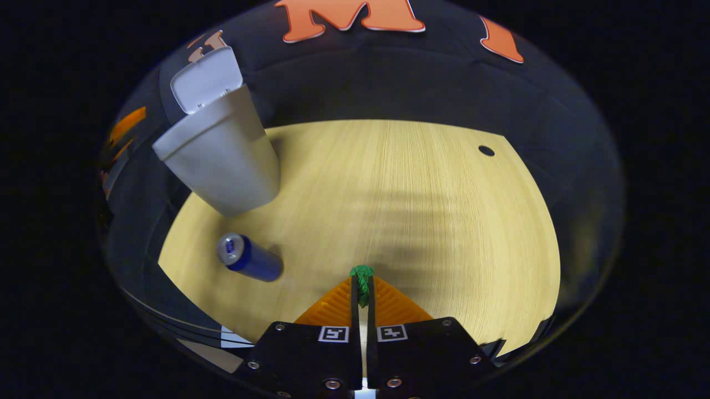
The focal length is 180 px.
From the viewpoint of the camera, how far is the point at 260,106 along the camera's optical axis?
54.3 centimetres

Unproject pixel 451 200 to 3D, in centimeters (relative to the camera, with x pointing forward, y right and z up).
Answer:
(34.8, 21.0, 1.1)

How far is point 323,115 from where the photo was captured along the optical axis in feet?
1.96

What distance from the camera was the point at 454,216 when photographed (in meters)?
0.32

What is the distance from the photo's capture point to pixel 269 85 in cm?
44.8

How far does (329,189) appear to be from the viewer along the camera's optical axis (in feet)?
1.34

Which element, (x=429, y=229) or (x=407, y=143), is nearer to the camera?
(x=429, y=229)

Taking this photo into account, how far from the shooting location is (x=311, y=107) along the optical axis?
1.834 ft

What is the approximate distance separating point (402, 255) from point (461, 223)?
14.2cm

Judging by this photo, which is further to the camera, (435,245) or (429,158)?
(429,158)

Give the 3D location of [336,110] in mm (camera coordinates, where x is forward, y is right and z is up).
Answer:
(566, -69, 391)

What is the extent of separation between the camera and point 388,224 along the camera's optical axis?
0.33 m

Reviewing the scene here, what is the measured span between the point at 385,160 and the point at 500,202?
322mm

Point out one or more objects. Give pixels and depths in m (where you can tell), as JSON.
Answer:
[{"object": "blue pop can", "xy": [248, 258]}, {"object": "wooden desk", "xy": [421, 210], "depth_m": 0.343}, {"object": "green crumpled paper", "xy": [362, 272]}, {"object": "bin", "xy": [222, 158]}]

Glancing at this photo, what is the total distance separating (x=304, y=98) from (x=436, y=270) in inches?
27.54

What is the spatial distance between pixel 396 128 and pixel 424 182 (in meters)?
0.28

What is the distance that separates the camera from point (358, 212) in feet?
1.18

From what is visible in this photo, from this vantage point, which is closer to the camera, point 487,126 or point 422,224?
point 422,224
